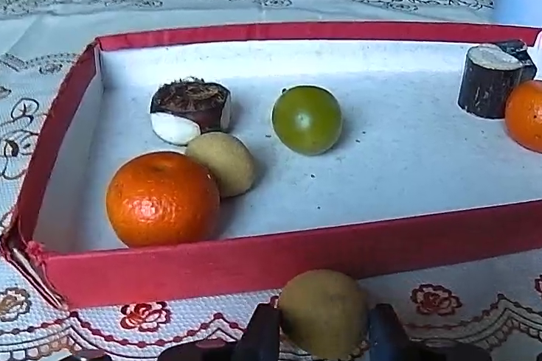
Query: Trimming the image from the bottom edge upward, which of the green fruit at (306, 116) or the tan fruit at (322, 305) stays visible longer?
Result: the green fruit
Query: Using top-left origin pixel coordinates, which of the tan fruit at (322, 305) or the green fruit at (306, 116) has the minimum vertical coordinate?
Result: the green fruit
